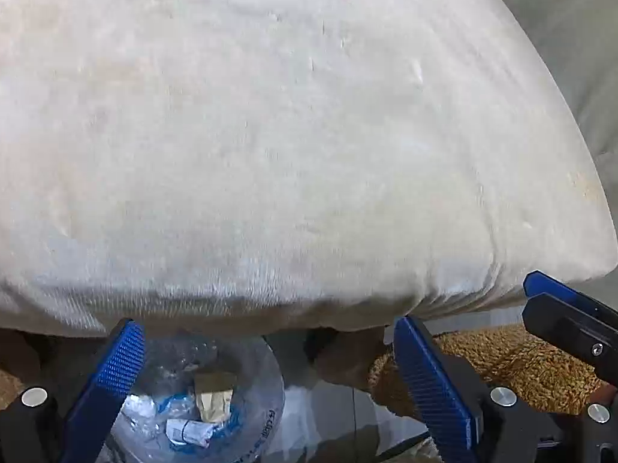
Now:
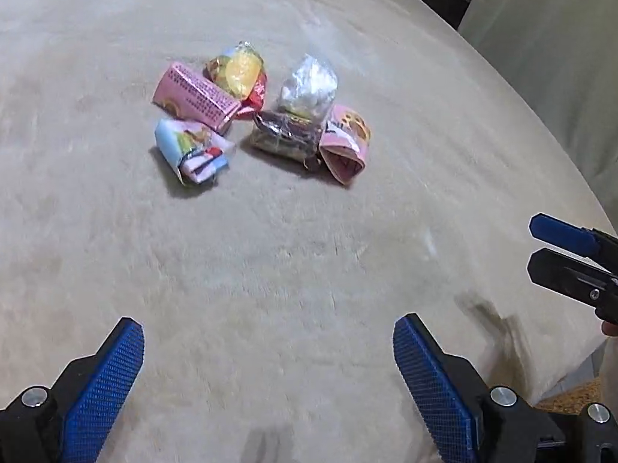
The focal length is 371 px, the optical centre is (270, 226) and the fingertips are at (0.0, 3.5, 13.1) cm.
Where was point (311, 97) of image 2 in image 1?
out of view
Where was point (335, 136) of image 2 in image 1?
out of view
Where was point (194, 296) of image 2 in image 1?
[179, 21]
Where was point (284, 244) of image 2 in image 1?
[274, 10]
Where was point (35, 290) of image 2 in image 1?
out of view
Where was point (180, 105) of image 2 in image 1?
out of view
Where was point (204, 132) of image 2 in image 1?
out of view
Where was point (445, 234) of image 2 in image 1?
[435, 74]
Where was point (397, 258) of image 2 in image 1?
[382, 62]
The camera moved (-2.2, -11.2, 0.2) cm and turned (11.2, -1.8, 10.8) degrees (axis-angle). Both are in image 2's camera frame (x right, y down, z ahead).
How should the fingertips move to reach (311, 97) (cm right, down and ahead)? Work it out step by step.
Same point in image 1: out of view, so can't triangulate
Depth ≈ 29.0 cm
Right of the camera ≈ 3.3 cm
Down from the camera ≈ -10.6 cm
From the fingertips = (right, down, depth) − fingertips = (3.3, -10.6, 29.0) − (0.0, 3.5, 13.1) = (3.3, -14.1, 15.9) cm
Between the fingers? no
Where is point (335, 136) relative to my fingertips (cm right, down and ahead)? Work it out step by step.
Same point in image 1: out of view, so can't triangulate
Depth ≈ 26.3 cm
Right of the camera ≈ 4.8 cm
Down from the camera ≈ -6.6 cm
From the fingertips = (right, down, depth) − fingertips = (4.8, -6.6, 26.3) − (0.0, 3.5, 13.1) = (4.8, -10.1, 13.2) cm
Between the fingers? no
